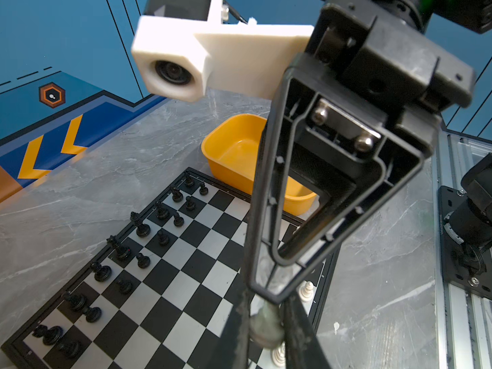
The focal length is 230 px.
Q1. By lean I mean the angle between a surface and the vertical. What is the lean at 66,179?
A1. 90°

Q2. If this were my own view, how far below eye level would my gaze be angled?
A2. 49°

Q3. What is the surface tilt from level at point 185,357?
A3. 1°

